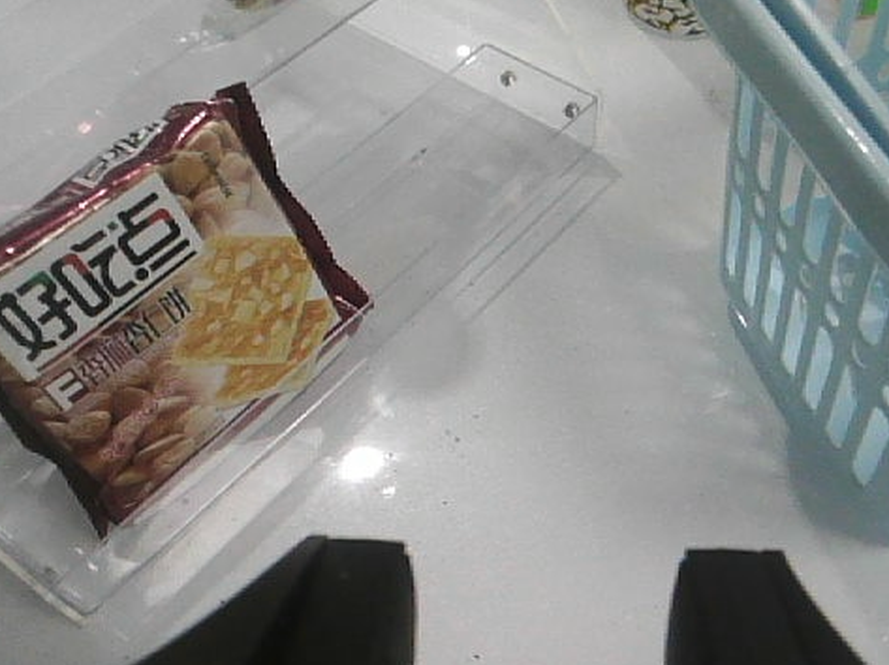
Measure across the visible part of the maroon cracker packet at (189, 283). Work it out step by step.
Physical size ≈ 13.7 cm
Edge pixels: (3, 413), (302, 205)
Apparent size = √((302 − 3)² + (413 − 205)²) = 364 px
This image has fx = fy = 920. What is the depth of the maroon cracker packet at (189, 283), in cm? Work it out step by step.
Depth = focal length × physical size / apparent size = 920 × 13.7 / 364 = 34.6 cm
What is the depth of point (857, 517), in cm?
38.7
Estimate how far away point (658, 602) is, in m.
0.368
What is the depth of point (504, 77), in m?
0.544
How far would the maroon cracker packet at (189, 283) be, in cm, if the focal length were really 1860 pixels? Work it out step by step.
Depth = focal length × physical size / apparent size = 1860 × 13.7 / 364 = 70.0 cm
